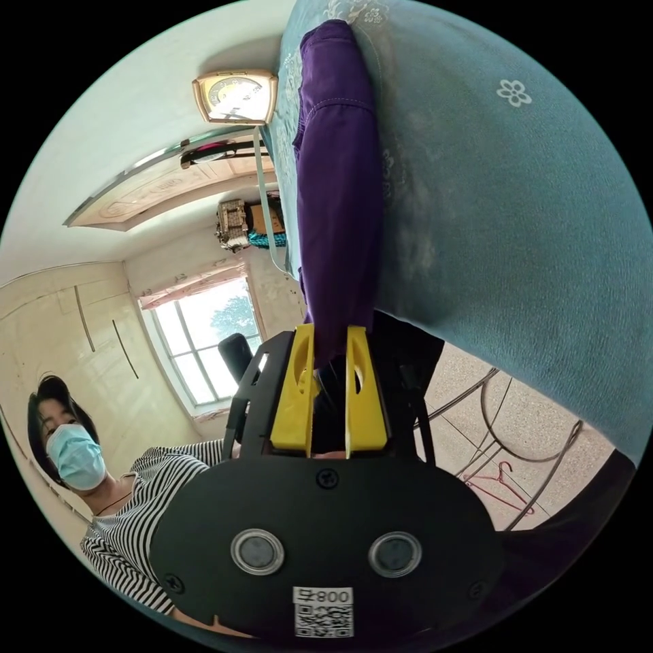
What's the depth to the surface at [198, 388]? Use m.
4.103 meters
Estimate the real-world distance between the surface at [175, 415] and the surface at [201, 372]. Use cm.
127.2 centimeters
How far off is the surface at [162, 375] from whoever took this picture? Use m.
3.275 meters
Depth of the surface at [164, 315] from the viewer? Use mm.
3131 millimeters
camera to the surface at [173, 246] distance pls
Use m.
2.505 meters
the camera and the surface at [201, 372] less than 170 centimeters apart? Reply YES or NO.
NO
